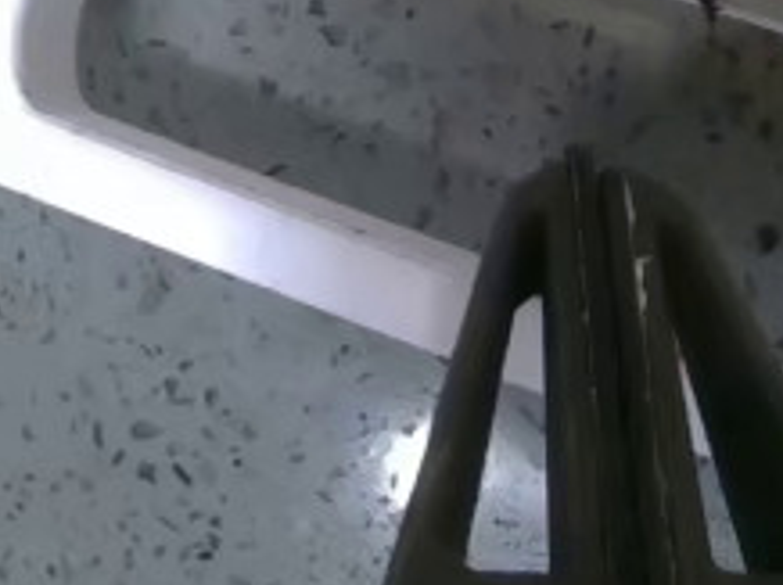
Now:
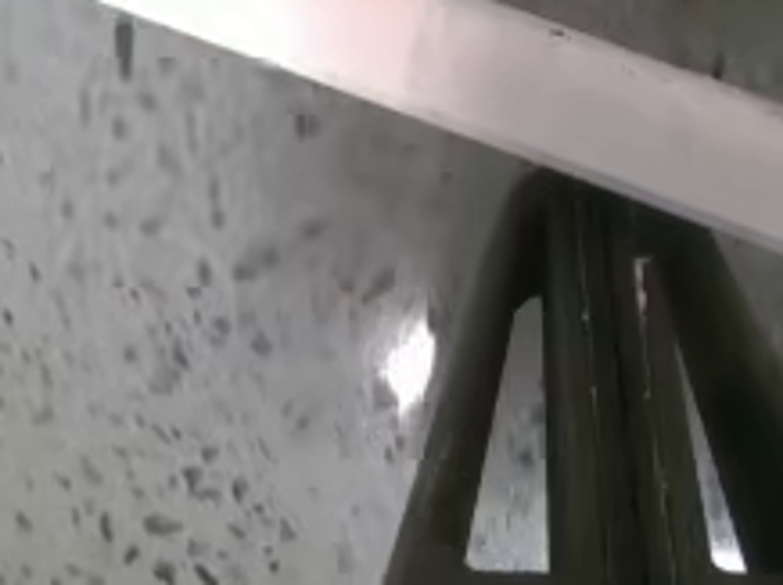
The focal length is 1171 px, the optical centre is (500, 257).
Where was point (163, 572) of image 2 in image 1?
[145, 472]
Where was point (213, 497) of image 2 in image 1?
[188, 403]
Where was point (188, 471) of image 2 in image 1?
[168, 382]
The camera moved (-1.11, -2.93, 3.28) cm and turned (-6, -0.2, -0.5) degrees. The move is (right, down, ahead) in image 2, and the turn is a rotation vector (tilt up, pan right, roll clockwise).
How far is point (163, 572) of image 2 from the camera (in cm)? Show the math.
In image 1: (145, 472)
Lens distortion: small
With the camera's turn undone = (145, 472) rotated by (6, 0.2, 0.5) degrees = (153, 344)
Disparity in y = 344 − 572 = -228 px
Pixels from centre = 344 − 257 = 87 px
Depth = (focal length × move down − pixels from centre × move ahead) / disparity = (1171 × (-2.93) − 87 × 3.28) / (-228) = (-3431.03 − 285.36) / (-228) = -3716.39 / (-228) = 16.3 cm
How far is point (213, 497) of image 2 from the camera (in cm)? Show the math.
In image 1: (188, 403)
Lens distortion: small
With the camera's turn undone = (188, 403) rotated by (6, 0.2, 0.5) degrees = (194, 277)
Disparity in y = 277 − 497 = -220 px
Pixels from centre = 277 − 257 = 20 px
Depth = (focal length × move down − pixels from centre × move ahead) / disparity = (1171 × (-2.93) − 20 × 3.28) / (-220) = (-3431.03 − 65.6) / (-220) = -3496.63 / (-220) = 15.9 cm
